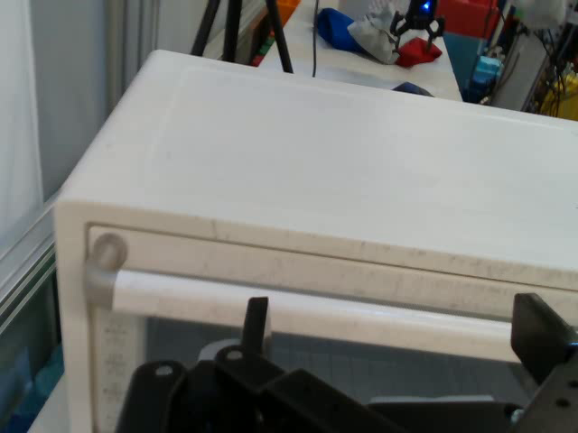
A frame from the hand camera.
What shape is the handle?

A long, straight bar

Give me the range from the camera to the grey end mount located at 107,262. Round it.

34 cm

Answer this for the image: the boxy cream-white metal toaster oven located at 343,172 closer to the camera than the long white bar handle located at 317,311? Return a boolean.

false

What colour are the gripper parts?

The gripper parts are black.

Which is the closer of the two, the spot at pixel 550,275 or the spot at pixel 500,189?

the spot at pixel 550,275

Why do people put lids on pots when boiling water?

A lid traps heat so the water boils faster.

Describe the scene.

A boxy white appliance with a bar handle across its front fills most of the view, with black gripper parts in front of it. Behind it are dark legs like a tripod's, a white table with some crumpled cloth-like items, and assorted clutter.

